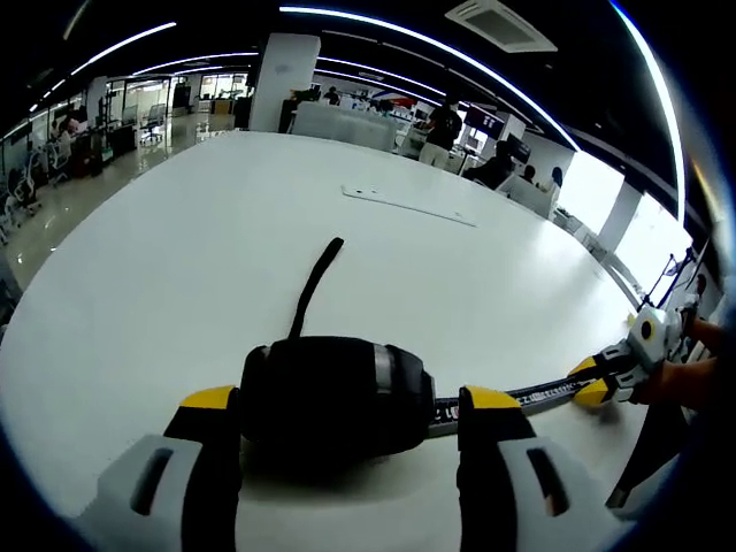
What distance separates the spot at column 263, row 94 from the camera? approximately 3.4 m
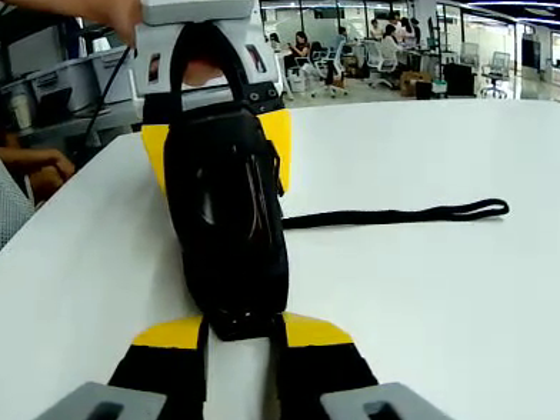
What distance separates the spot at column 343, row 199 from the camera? approximately 0.2 m
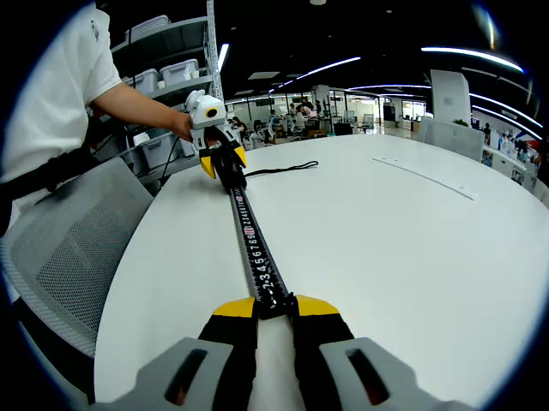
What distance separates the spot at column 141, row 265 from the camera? approximately 0.2 m
